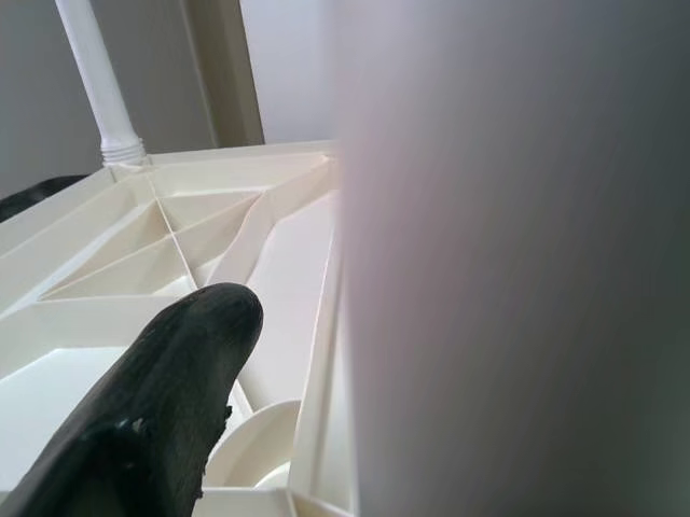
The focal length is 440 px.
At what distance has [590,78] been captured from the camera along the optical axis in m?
0.066

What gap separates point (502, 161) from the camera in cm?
7.9

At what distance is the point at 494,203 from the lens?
81mm

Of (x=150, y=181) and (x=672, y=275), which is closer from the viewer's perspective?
(x=672, y=275)

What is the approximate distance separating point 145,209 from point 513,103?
40.7cm

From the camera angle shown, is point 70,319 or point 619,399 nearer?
point 619,399

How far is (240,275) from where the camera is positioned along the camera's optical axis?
0.324 meters

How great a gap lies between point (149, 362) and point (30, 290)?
0.323 metres

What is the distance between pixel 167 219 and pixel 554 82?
392mm

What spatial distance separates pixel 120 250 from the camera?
352 mm

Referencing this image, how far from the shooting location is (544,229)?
0.072 meters

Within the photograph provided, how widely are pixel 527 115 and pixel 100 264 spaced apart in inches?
13.23

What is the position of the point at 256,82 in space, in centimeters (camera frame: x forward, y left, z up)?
(60.4, 12.2, 23.7)

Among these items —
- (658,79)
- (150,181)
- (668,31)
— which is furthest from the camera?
(150,181)

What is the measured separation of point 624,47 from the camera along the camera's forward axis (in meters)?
0.071

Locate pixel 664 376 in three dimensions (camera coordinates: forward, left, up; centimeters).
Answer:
(7.0, -5.2, -2.0)

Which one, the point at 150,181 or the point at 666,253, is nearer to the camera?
the point at 666,253

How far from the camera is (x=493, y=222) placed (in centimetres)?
8.1

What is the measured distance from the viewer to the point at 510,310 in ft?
0.261

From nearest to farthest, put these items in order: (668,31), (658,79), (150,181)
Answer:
(658,79) < (668,31) < (150,181)

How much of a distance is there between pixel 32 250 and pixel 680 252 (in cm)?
40.9

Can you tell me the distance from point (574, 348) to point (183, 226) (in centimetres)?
37.4

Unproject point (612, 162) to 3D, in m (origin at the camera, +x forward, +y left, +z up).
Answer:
(0.065, -0.040, 0.014)
